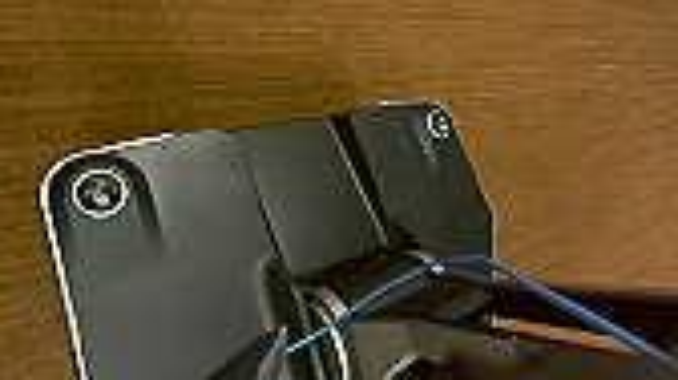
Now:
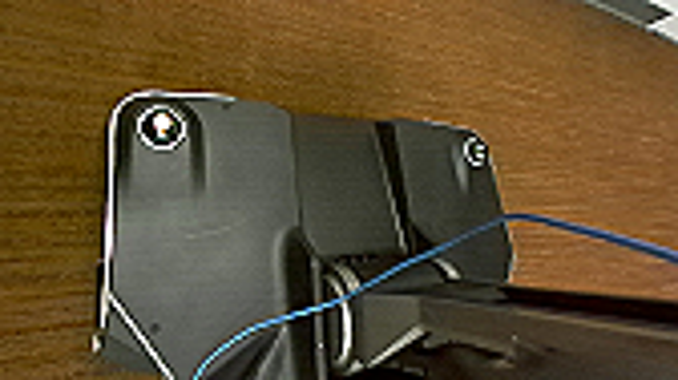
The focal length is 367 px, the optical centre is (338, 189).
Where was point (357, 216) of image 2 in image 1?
[332, 224]
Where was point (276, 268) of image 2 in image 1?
[259, 307]
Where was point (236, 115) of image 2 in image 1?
[178, 153]
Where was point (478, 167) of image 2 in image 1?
[444, 140]
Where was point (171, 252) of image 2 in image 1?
[144, 322]
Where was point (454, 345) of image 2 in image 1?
[449, 372]
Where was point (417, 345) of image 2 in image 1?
[415, 367]
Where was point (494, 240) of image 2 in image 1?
[473, 212]
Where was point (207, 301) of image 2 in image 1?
[195, 361]
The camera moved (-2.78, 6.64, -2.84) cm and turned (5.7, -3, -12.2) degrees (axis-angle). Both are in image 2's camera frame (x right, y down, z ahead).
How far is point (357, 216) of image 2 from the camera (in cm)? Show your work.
Match in image 1: (332, 224)
Lens distortion: small
Without the rotation = (332, 224) rotated by (-5.7, 3, 12.2) degrees = (340, 261)
Shift in y = 261 - 216 = 45 px
Pixels from centre = 261 - 189 = 72 px
Depth = (focal length * move down - pixels from centre * move ahead) / shift = (367 * 6.64 - 72 * (-2.84)) / 45 = (2436.88 - (-204.48)) / 45 = 2641.36 / 45 = 58.7 cm
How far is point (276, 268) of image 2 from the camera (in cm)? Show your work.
Match in image 1: (259, 307)
Lens distortion: small
Without the rotation = (259, 307) rotated by (-5.7, 3, 12.2) degrees = (249, 329)
Shift in y = 329 - 268 = 61 px
Pixels from centre = 329 - 189 = 140 px
Depth = (focal length * move down - pixels from centre * move ahead) / shift = (367 * 6.64 - 140 * (-2.84)) / 61 = (2436.88 - (-397.6)) / 61 = 2834.48 / 61 = 46.5 cm
